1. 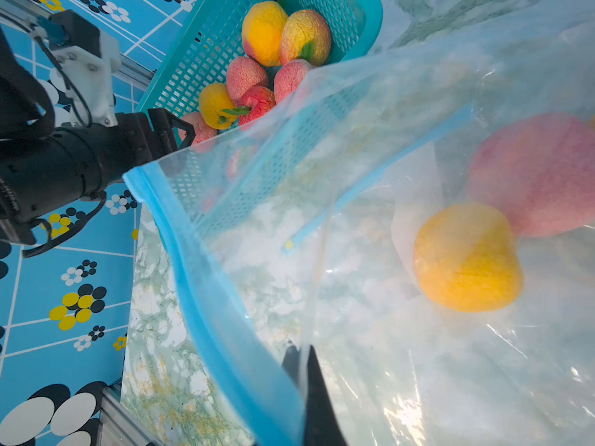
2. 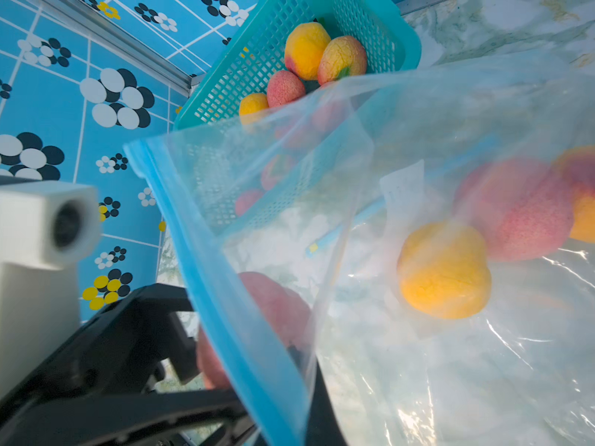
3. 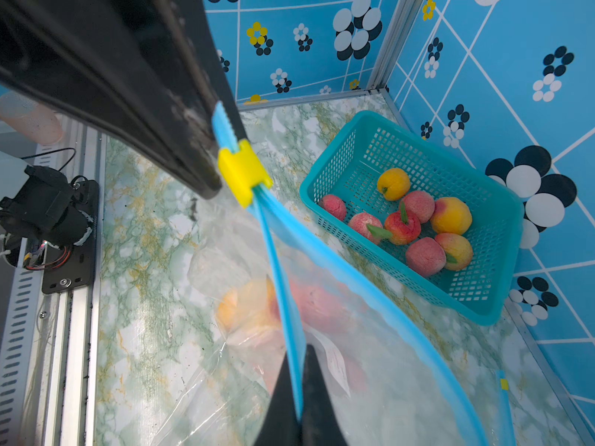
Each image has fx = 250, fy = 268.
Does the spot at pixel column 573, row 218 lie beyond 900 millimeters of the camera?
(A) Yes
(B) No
(B) No
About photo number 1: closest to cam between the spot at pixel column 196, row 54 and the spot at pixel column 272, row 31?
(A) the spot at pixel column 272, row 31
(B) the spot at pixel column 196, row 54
(A) the spot at pixel column 272, row 31
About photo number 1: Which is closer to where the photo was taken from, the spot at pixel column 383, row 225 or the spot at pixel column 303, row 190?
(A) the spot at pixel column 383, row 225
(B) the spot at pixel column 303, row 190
(A) the spot at pixel column 383, row 225
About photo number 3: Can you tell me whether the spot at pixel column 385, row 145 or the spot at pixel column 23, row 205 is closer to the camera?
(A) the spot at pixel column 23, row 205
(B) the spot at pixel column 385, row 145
(A) the spot at pixel column 23, row 205
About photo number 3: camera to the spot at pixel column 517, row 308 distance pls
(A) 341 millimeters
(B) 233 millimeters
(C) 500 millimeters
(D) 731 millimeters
(C) 500 millimeters
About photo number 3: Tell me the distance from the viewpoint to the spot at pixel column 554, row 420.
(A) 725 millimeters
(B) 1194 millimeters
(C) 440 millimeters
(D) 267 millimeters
(C) 440 millimeters
